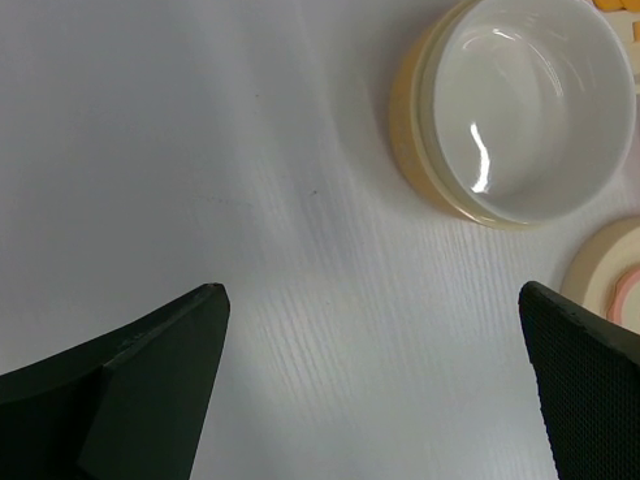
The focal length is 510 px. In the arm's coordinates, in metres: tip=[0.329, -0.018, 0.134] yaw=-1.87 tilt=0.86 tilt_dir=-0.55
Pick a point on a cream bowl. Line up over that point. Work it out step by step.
Cream bowl: pixel (528, 116)
Going straight down, the gripper lands at: (308, 257)
Offset right in the picture: about 0.121 m
Offset up in the picture: about 0.076 m
Picture right, in the arm's axes = (cos(yaw), sin(yaw)) = (cos(-1.87), sin(-1.87)) = (-0.295, -0.956)
Picture up, in the arm's axes = (-sin(yaw), cos(yaw)) = (0.956, -0.295)
Move = offset right * picture right + offset up * picture up = 0.121 * (-0.295, -0.956) + 0.076 * (0.956, -0.295) = (0.037, -0.138) m
New position = tip + move = (0.329, -0.018) + (0.037, -0.138) = (0.366, -0.156) m
Length of the move = sqrt(0.037^2 + (-0.138)^2) = 0.143 m
Lined up to begin with (within 0.02 m)? 0.143 >= 0.02, so no
